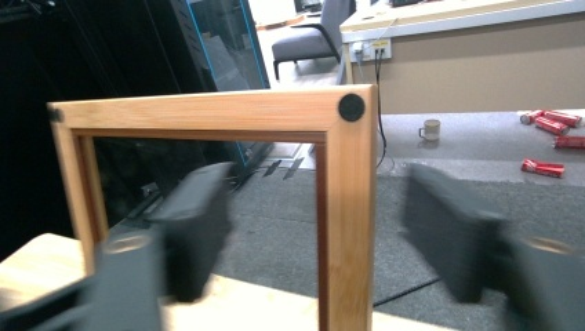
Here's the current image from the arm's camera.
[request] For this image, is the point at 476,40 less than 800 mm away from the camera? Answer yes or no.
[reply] no
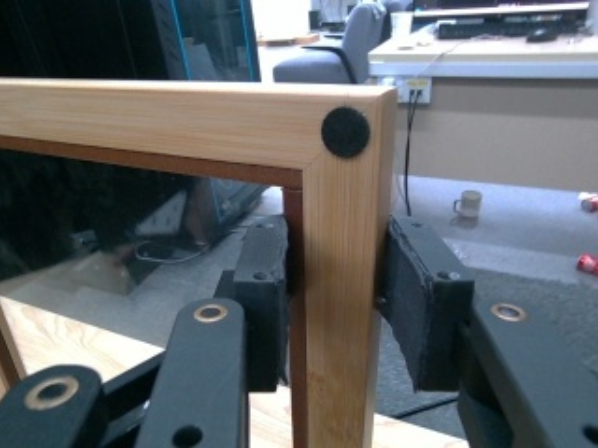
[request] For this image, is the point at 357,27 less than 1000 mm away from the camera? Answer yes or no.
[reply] no
